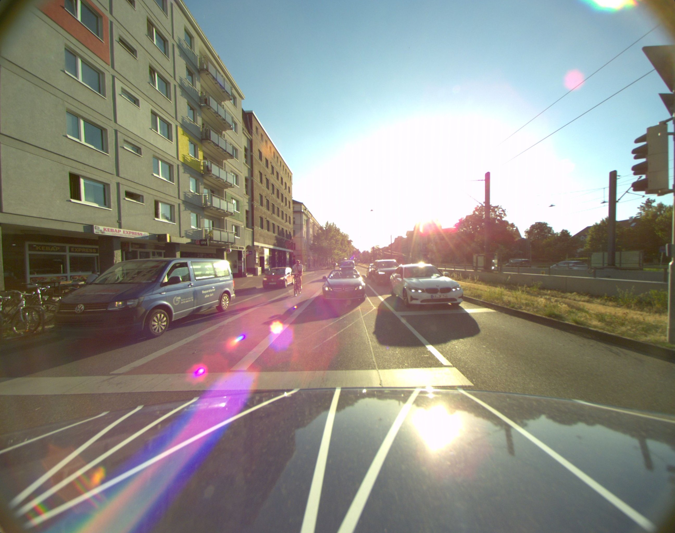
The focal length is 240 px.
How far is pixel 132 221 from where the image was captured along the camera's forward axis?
1347cm

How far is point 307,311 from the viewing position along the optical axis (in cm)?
854

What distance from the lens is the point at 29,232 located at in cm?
993

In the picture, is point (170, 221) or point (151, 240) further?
point (170, 221)

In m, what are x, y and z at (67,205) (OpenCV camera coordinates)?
(-11.90, -2.79, 10.38)

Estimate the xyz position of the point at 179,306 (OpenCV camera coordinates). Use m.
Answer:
(-4.23, 1.00, 6.29)

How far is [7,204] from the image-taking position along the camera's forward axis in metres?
8.61

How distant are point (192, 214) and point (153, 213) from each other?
12.2 feet

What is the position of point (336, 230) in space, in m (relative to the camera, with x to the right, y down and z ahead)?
(-0.85, -12.38, 75.56)

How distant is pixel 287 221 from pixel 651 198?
150 ft

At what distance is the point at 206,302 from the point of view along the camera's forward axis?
7.42 meters

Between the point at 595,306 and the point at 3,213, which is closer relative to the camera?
the point at 595,306

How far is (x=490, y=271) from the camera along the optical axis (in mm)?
15381

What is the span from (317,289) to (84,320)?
38.0 ft

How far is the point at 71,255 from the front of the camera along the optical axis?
12659 millimetres

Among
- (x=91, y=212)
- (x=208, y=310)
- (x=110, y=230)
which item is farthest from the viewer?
(x=110, y=230)

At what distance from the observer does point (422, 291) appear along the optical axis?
7544 mm

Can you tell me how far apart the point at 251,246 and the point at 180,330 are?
2422cm

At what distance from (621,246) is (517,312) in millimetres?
80876

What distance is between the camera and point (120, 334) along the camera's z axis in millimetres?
4818

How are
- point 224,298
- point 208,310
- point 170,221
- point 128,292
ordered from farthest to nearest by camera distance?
point 170,221 → point 224,298 → point 208,310 → point 128,292

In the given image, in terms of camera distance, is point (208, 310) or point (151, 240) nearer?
point (208, 310)

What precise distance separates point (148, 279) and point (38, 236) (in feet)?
28.8
